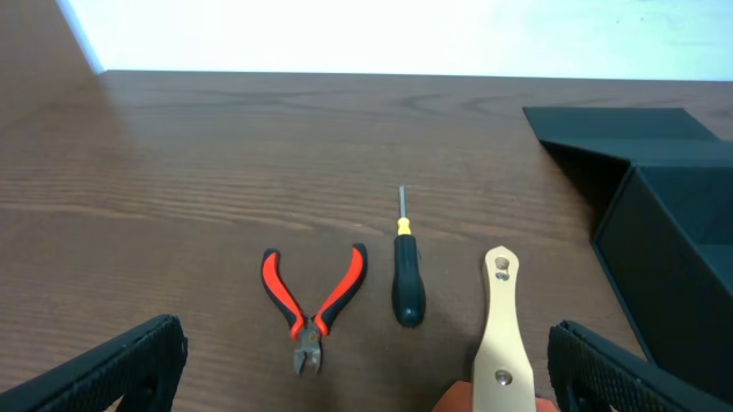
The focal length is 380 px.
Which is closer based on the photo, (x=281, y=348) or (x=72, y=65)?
(x=281, y=348)

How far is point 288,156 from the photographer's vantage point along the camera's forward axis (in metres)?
0.435

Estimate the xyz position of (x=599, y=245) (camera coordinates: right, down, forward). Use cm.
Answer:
(19.1, 3.3, 30.5)

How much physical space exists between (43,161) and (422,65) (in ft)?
1.743

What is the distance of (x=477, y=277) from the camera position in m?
0.294

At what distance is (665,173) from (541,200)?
0.110 m

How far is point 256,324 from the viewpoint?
270 mm

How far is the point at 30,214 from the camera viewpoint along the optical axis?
14.79 inches

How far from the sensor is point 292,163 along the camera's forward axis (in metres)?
0.425

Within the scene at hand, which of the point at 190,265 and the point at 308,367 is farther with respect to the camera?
the point at 190,265

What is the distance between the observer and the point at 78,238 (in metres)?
0.345

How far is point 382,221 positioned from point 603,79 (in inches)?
18.09

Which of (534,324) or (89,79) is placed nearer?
(534,324)

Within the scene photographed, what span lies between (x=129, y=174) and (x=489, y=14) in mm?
521

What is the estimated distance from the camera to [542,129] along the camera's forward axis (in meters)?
0.456

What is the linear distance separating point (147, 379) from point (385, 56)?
59.5 centimetres

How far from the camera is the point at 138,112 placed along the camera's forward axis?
538mm

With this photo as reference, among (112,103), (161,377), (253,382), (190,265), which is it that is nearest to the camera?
(161,377)

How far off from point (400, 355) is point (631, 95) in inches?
20.12

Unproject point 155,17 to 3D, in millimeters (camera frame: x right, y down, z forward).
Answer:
(-348, -311, 617)

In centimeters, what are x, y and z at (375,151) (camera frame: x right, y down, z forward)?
(1.1, -6.4, 43.7)

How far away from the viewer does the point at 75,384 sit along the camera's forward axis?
62 millimetres

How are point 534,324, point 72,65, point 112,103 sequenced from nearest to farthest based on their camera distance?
point 534,324
point 112,103
point 72,65
